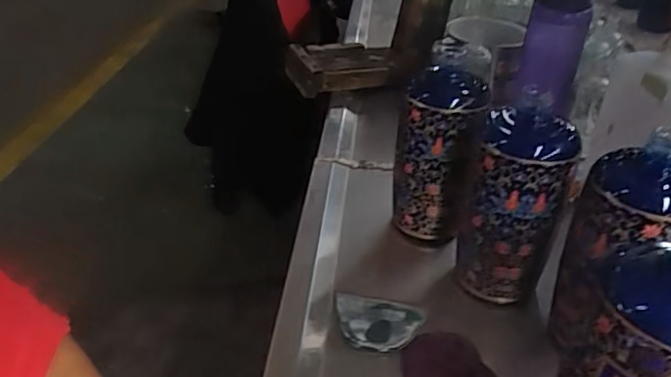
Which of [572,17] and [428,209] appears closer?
[428,209]

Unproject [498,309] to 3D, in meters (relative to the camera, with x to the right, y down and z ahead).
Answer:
(0.146, 0.109, 0.500)

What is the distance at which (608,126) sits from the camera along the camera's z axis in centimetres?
57.7

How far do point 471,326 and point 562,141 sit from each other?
17.3 centimetres

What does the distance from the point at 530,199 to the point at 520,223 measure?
0.023 meters

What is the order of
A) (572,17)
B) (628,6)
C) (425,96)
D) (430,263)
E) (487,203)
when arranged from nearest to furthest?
(487,203), (425,96), (430,263), (572,17), (628,6)

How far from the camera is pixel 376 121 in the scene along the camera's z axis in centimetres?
83.7

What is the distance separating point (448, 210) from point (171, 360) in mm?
919

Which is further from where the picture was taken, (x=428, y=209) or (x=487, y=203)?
(x=428, y=209)

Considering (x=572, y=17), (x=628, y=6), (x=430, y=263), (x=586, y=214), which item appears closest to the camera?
(x=586, y=214)

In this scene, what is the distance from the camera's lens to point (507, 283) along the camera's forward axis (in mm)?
481

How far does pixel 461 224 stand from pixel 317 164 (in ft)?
0.856

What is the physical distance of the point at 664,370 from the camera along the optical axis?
273mm

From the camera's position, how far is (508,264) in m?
0.470

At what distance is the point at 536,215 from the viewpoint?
44.1 cm

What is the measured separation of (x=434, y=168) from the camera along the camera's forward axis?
51.9 centimetres

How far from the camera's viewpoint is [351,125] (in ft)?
2.840

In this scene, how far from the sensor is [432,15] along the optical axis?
0.880 metres

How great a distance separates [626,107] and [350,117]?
1.311ft

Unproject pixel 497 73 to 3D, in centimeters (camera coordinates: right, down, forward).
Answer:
(23.9, -17.0, 82.4)

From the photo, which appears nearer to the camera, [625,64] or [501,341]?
[501,341]

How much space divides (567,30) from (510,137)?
35.3 centimetres

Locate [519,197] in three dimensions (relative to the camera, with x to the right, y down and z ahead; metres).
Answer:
(0.143, 0.007, 0.434)
